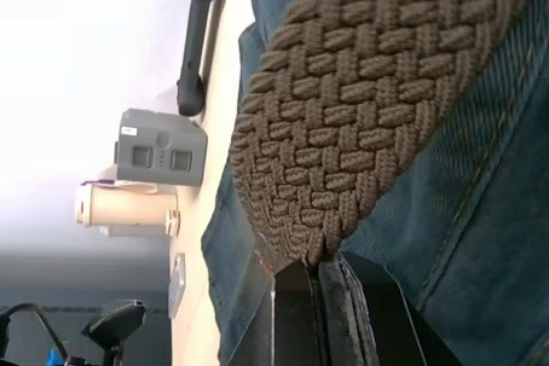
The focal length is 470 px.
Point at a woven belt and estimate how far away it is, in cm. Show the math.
Position in the image: (397, 102)
Edge pixels: (290, 6), (444, 116)
Size in the image = sqrt((444 - 290)^2 + (116 - 6)^2) = 189 px
Real size ≈ 3.1 cm
Depth = focal length * real size / size in the image = 470 * 3.1 / 189 = 7.7 cm
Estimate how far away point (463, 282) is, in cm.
14.7
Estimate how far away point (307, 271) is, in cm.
7.9
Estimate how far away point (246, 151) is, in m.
0.09
